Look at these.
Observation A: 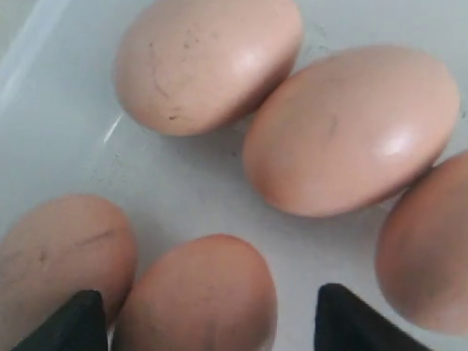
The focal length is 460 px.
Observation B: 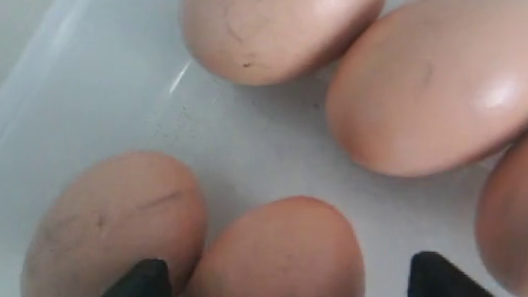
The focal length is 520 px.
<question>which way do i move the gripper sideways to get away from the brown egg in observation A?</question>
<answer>left</answer>
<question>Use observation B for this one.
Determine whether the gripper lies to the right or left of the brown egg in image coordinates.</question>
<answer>left</answer>
